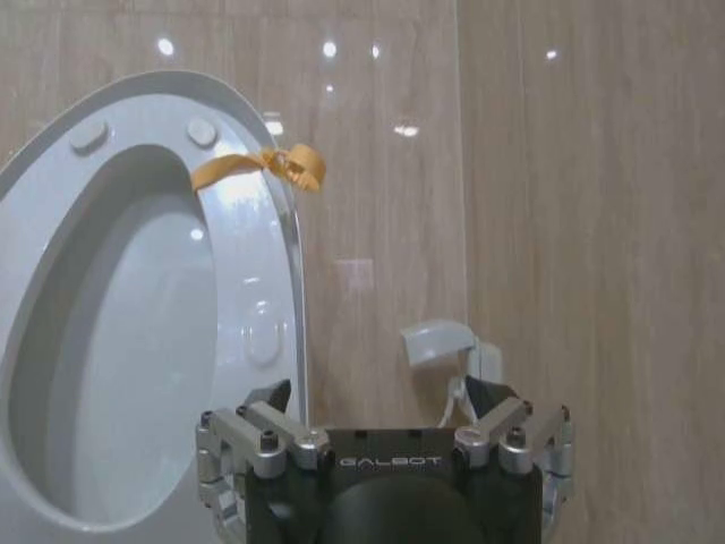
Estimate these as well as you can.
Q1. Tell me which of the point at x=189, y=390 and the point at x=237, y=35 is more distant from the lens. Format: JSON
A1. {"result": "point at x=237, y=35"}

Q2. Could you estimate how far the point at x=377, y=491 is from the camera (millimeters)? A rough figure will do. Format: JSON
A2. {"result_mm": 104}

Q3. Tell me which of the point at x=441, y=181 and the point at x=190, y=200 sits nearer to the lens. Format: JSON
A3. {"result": "point at x=190, y=200"}

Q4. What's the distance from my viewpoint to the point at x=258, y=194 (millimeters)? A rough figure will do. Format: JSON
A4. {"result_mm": 406}

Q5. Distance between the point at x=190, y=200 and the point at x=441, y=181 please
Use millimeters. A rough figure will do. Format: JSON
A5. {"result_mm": 479}

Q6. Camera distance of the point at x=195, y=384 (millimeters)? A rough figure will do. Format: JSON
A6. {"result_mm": 422}

